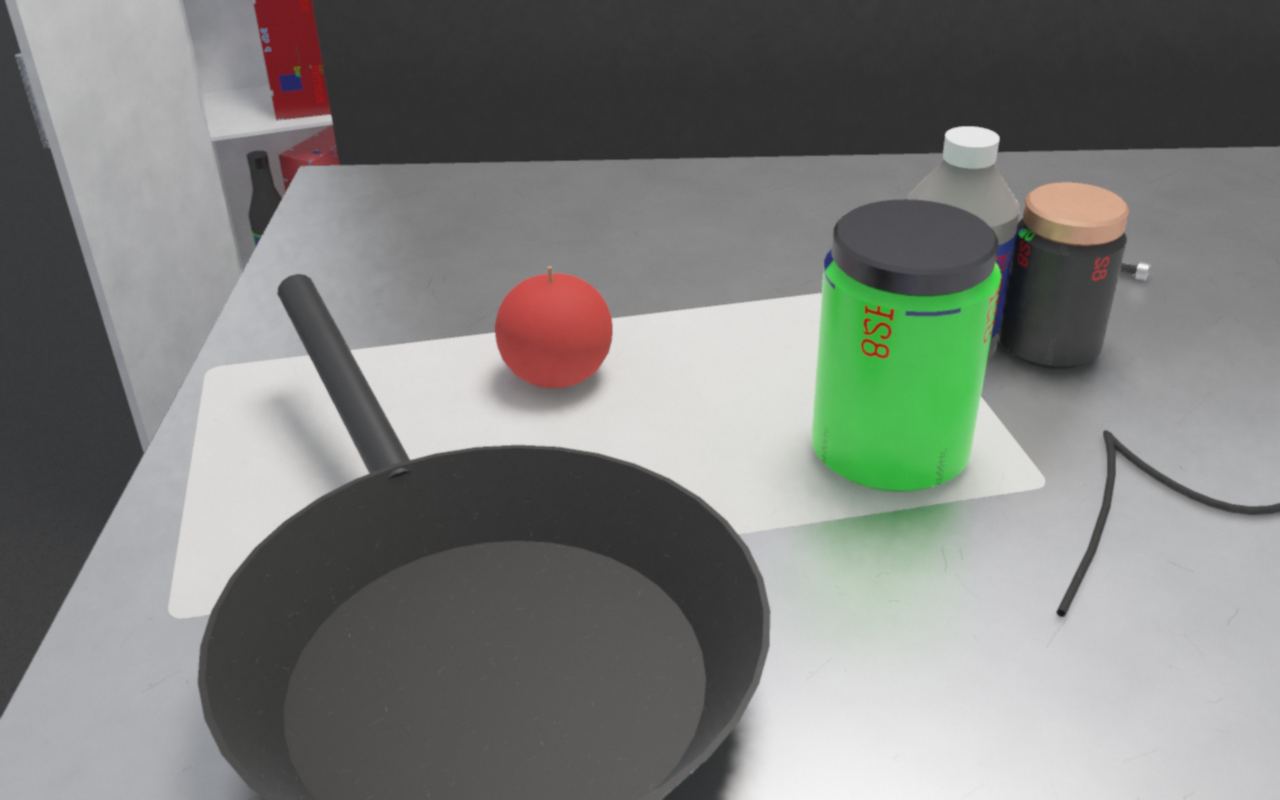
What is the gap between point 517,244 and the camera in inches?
35.70

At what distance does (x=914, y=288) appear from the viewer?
0.587m

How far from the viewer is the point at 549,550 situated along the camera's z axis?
61.9cm

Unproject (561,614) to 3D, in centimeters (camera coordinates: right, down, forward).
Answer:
(-3.7, 10.1, 58.1)

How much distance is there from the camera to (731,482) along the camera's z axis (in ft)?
2.192

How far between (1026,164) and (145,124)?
43.88 inches

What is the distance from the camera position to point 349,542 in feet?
1.957

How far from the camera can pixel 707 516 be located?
57.8 centimetres

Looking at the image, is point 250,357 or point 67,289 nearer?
point 250,357

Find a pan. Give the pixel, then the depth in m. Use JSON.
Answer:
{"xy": [479, 622], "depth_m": 0.578}

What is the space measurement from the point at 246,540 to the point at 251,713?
14.4cm

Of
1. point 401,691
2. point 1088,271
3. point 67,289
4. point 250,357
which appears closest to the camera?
point 401,691

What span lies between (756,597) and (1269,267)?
0.536 m

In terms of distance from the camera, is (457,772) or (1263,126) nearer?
(457,772)

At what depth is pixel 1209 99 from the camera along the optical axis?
1.181 metres

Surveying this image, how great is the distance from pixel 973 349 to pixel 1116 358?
0.199 m

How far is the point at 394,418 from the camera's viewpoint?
0.724 m

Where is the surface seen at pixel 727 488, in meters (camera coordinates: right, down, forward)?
(0.047, 0.048, 0.664)
